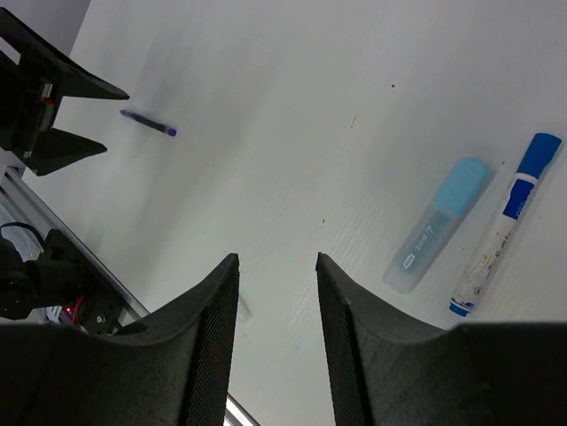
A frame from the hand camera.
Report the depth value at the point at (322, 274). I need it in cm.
13 centimetres
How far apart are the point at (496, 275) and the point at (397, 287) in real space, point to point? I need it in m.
0.07 metres
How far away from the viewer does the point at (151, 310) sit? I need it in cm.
42 centimetres
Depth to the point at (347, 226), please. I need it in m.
0.32 metres
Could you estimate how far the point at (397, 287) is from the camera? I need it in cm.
29 centimetres
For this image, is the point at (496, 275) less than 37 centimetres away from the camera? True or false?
true
